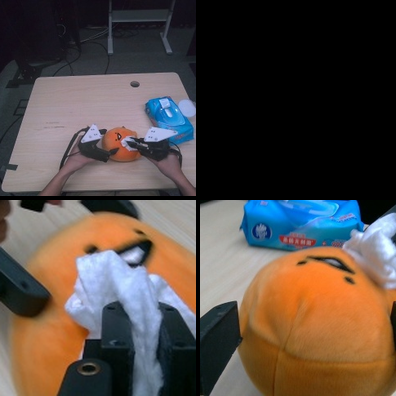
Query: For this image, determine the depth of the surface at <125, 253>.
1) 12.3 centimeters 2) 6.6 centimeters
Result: 1)
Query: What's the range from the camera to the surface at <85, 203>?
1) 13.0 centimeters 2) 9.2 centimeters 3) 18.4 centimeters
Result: 3)
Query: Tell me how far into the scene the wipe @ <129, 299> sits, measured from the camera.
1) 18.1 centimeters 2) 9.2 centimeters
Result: 2)
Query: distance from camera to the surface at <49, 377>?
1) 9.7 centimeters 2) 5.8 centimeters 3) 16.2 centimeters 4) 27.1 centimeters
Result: 1)
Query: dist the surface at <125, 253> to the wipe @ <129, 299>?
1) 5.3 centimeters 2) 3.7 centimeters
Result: 2)
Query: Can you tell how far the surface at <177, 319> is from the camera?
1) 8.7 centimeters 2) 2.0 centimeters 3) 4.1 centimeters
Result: 1)
